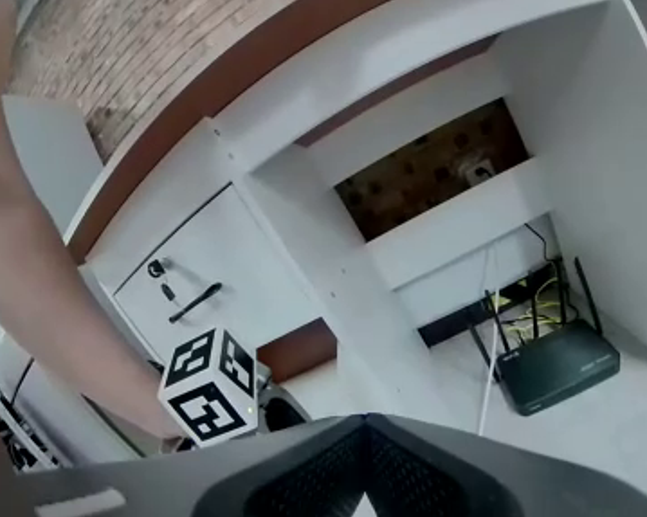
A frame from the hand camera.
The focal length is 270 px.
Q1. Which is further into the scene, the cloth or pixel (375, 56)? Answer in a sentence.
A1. I don't see any cloth in this image.

